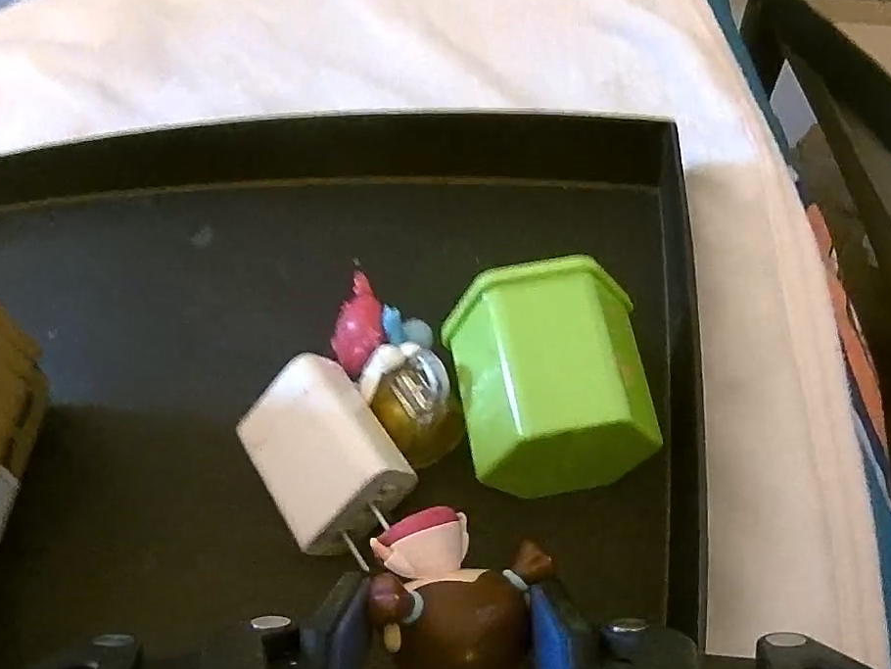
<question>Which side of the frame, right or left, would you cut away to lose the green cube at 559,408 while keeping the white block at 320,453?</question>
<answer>right</answer>
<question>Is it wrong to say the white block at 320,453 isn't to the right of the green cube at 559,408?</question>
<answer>no</answer>
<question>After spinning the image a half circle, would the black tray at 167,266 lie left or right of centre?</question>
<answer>right</answer>
